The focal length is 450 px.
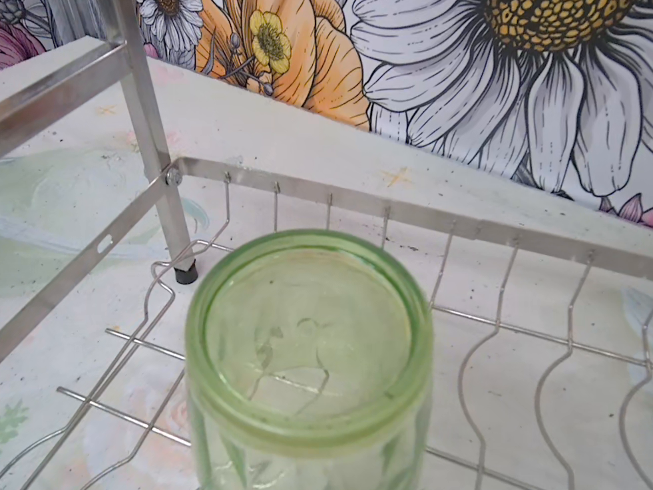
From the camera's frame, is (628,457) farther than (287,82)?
No

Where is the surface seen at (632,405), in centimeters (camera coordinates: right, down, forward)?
(17.1, 8.7, 26.2)

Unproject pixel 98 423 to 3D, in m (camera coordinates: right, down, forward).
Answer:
(-0.131, 0.095, 0.234)

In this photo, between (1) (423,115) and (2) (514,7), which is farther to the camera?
(1) (423,115)

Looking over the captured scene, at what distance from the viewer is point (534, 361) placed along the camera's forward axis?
0.281m

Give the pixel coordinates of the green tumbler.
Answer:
[307,409]

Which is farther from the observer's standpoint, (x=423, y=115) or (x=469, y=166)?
(x=423, y=115)

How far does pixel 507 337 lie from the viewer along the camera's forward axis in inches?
11.57

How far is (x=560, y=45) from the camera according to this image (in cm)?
38.6

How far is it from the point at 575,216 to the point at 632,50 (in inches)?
4.37

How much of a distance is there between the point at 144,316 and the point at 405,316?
23.6cm

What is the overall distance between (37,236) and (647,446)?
431 millimetres

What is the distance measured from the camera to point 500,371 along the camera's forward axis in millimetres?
275

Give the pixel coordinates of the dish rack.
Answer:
[349, 204]

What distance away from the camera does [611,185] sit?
0.412 meters

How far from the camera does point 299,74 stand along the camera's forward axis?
53.8 centimetres

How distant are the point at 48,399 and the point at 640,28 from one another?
0.453 m

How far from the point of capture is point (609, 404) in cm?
26.2

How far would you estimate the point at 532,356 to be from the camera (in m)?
0.284
